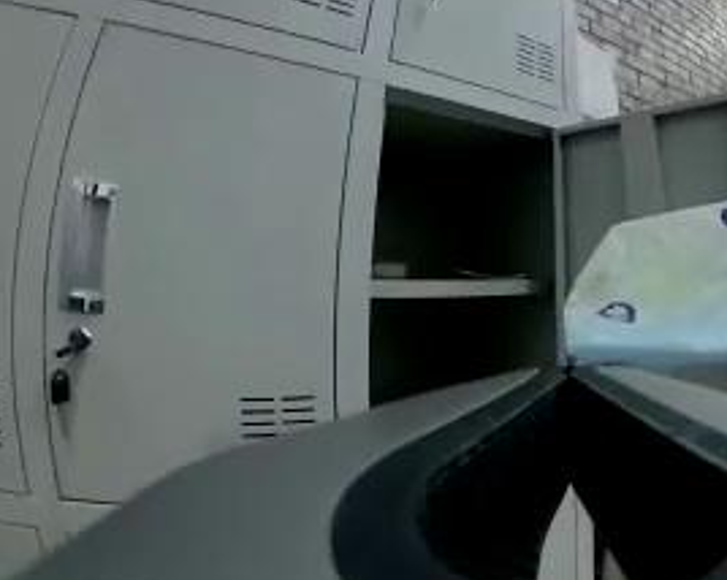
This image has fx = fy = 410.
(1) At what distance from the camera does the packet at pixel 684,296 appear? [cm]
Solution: roughly 17.7 cm
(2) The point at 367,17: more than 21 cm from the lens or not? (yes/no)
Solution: yes
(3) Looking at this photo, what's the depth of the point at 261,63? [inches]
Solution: roughly 15.5 in
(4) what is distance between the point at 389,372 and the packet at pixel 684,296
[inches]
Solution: roughly 25.5 in
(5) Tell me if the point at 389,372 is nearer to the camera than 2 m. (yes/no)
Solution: yes
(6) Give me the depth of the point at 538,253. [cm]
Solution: roughly 54.6 cm
